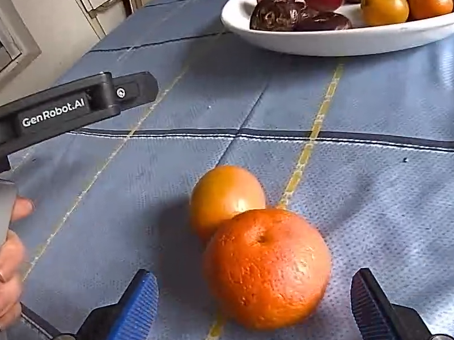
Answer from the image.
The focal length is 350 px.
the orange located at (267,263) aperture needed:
43 millimetres
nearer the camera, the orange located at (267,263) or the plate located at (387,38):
the orange
